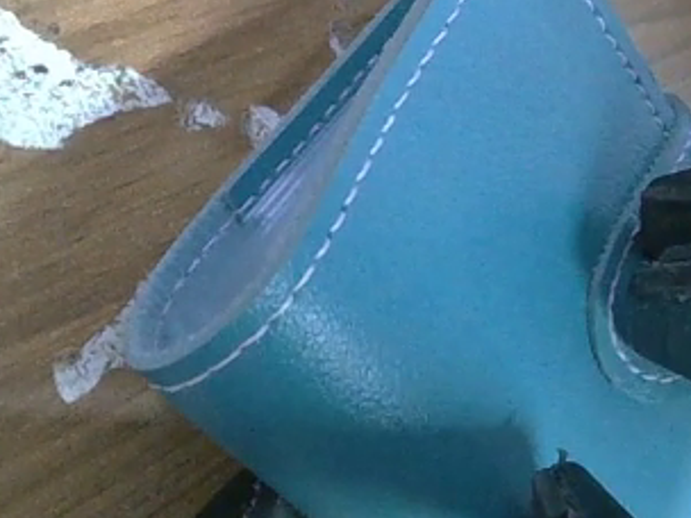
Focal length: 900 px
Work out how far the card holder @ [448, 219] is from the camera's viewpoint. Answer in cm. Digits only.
8.8
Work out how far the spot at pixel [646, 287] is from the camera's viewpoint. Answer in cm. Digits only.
10.0
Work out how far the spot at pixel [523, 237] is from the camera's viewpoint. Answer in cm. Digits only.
9.6
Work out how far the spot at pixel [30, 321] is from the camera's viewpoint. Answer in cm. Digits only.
8.5
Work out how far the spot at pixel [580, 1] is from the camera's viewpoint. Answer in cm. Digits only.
10.4
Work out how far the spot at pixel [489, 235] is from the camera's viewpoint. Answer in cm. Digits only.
9.2
